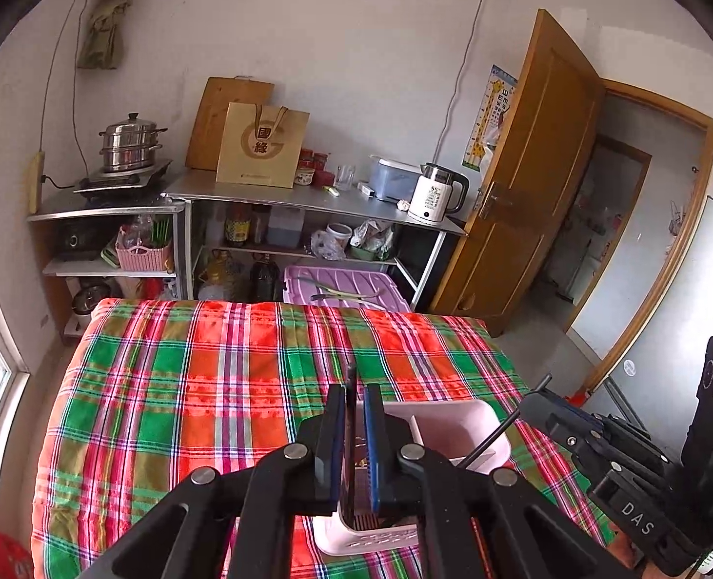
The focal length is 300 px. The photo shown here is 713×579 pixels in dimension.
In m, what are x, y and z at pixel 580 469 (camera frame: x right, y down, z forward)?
(0.107, 0.082, 0.093)

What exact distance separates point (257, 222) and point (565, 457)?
1.379 meters

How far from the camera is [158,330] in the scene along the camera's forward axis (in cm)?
37.6

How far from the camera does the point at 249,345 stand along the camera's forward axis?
1.344ft

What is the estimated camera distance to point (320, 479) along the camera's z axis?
0.220 ft

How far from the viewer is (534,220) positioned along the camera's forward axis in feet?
4.567

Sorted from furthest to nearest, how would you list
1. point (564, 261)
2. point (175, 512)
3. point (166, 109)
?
point (564, 261) > point (166, 109) > point (175, 512)

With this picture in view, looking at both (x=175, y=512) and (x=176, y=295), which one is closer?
(x=175, y=512)

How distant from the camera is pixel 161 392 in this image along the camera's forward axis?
297mm

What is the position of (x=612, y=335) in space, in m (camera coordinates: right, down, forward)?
(2.298, 0.344, 1.930)

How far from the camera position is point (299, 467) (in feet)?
0.227

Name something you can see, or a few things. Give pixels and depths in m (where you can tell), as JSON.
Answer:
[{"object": "steamer pot", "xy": [129, 145], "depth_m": 0.764}, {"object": "plaid tablecloth", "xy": [204, 378], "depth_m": 0.339}, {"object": "wooden door", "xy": [521, 168], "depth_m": 1.154}, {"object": "thin dark utensil", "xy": [351, 378]}, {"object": "purple bin lid", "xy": [346, 288], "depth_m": 1.339}, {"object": "pink utensil holder", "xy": [450, 428], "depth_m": 0.250}]

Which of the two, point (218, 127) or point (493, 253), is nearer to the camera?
point (218, 127)

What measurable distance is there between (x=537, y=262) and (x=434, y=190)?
103.3cm

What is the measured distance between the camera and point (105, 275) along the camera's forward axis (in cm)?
85.6

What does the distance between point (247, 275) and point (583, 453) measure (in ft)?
4.981

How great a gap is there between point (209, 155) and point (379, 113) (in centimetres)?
81.0

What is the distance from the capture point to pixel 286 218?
1.316 m
